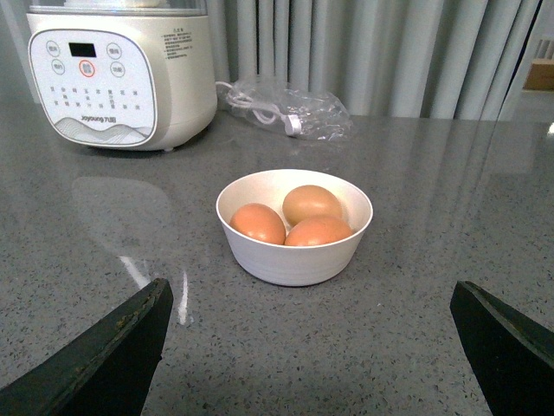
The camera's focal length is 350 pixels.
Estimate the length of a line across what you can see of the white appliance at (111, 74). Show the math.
True span ≈ 22.4 cm
Endpoints: (33, 74), (213, 74)
Span in pixels = 213 - 33 = 180 px
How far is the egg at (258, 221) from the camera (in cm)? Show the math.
True span ≈ 4.2 cm
Endpoints: (233, 213), (285, 230)
Span in pixels = sqrt((285 - 233)^2 + (230 - 213)^2) = 55 px
Distance from the camera = focal length * true span / span in pixels = 350 * 4.2 / 55 = 26.7 cm
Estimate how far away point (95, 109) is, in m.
0.415
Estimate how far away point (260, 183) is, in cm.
31.0
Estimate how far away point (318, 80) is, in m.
0.646
